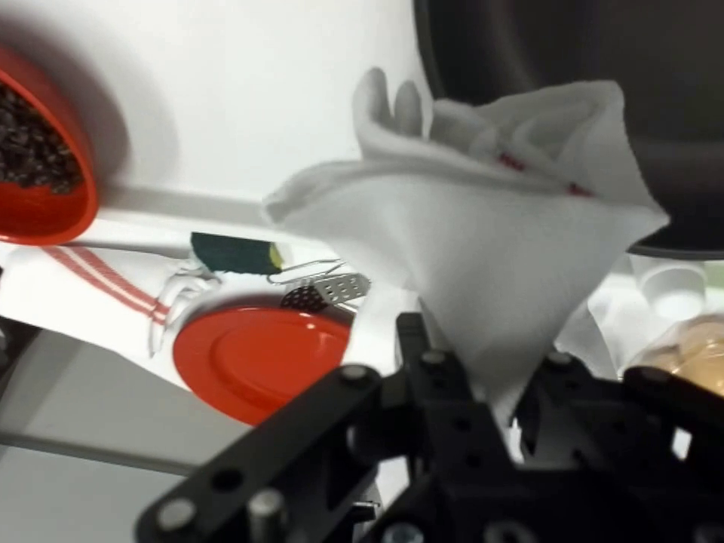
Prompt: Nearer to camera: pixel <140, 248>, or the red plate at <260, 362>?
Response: Pixel <140, 248> sits closer.

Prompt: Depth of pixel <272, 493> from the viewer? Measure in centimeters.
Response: It's roughly 8.7 cm from the lens.

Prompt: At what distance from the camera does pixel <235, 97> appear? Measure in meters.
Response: That's 0.352 m.

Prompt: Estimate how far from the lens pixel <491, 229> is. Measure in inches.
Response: Estimated at 5.4 in.

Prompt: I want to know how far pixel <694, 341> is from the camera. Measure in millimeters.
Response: It's roughly 401 mm from the lens.

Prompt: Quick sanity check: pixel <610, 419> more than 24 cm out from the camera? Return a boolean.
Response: False

